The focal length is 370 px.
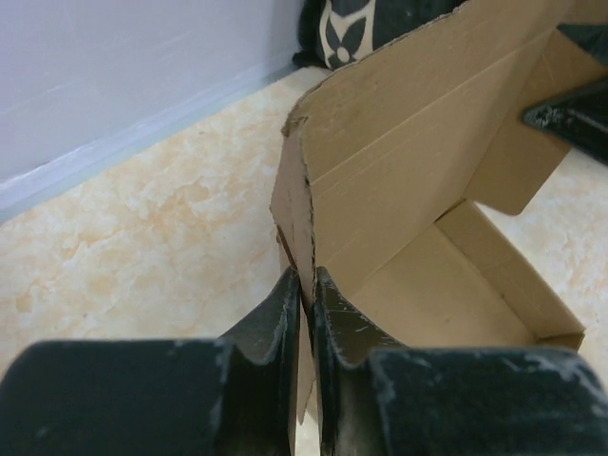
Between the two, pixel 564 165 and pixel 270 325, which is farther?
pixel 564 165

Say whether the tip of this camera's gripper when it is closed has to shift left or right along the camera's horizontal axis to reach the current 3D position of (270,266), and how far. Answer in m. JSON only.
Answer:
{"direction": "left", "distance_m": 0.044}

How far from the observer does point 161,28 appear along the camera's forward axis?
366 mm

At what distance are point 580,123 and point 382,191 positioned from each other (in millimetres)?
166

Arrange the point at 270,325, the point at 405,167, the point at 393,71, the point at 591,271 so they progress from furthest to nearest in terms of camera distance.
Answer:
the point at 591,271 > the point at 405,167 > the point at 393,71 > the point at 270,325

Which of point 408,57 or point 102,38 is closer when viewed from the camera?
point 408,57

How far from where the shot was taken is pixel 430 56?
0.160 m

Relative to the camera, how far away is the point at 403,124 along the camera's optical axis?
0.184m

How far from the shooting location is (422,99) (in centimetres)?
18.0

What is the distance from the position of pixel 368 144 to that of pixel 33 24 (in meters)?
0.299

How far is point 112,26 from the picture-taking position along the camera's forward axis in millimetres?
333

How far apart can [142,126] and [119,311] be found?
0.716 ft

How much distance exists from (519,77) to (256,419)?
11.24 inches

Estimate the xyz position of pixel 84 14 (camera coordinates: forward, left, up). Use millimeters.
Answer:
(309, 189, 180)

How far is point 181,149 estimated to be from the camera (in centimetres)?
44.3

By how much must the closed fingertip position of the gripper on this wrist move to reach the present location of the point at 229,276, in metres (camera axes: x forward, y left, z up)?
(0.252, 0.087, -0.033)

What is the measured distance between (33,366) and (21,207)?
0.462m

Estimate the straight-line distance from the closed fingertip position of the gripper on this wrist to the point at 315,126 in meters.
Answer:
0.058

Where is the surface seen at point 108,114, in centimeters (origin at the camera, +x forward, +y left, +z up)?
(41.1, 22.3, 12.7)

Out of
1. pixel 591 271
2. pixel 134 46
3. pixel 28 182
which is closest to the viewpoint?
pixel 134 46

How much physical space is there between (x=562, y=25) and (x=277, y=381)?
296 millimetres

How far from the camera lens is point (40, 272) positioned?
37.7cm

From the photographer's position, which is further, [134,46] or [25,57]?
[134,46]

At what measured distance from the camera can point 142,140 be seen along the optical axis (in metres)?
0.440

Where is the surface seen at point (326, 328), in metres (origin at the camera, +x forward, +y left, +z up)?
(0.088, -0.004, -0.024)

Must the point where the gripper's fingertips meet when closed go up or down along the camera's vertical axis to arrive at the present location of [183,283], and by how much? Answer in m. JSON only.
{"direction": "down", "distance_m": 0.039}

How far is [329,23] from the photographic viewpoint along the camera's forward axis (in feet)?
1.433
